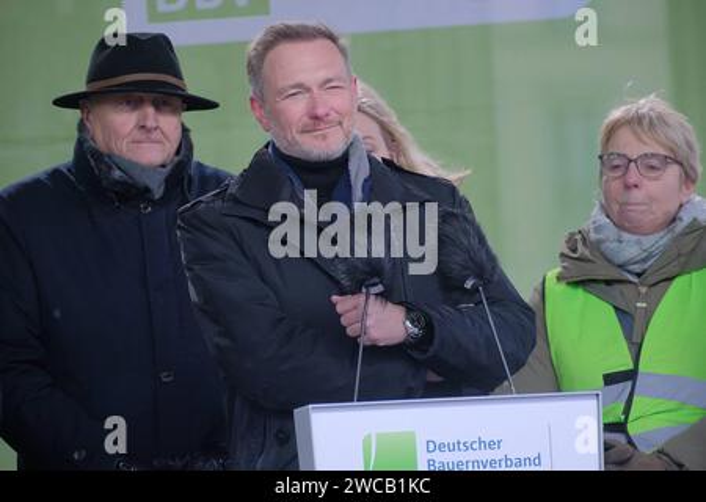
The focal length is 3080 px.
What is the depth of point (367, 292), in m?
7.61
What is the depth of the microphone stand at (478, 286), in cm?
778.5
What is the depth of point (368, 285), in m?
7.83
